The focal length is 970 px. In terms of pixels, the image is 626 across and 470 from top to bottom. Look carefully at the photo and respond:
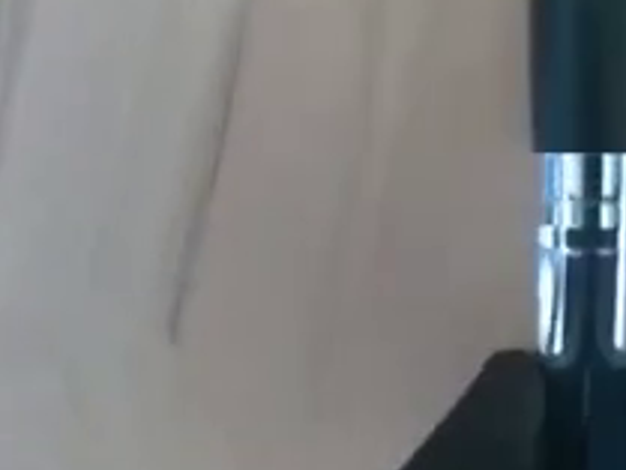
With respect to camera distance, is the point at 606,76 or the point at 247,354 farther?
the point at 247,354

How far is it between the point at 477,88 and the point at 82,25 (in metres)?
0.041

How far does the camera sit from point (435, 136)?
0.300ft

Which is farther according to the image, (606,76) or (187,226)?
(187,226)

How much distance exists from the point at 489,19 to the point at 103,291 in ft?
0.161

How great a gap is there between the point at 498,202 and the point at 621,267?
13 mm

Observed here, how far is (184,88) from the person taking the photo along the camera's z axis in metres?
0.101

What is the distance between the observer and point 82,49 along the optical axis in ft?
0.340

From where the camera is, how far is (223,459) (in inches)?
4.13

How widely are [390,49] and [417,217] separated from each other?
1.6 cm

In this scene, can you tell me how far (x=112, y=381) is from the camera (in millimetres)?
108

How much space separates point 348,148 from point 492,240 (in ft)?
0.056

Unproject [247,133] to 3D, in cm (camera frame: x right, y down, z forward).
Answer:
(-0.6, -1.0, 10.0)

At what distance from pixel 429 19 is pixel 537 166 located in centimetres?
1.7

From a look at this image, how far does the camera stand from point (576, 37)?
8.3cm

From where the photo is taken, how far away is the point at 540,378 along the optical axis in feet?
0.307

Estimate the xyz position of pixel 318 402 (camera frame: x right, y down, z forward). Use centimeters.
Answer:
(0.1, 1.7, 10.1)

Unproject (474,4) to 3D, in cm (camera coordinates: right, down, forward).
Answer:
(1.5, -2.1, 8.9)

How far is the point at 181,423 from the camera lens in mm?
106

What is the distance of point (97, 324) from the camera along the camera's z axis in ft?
0.352
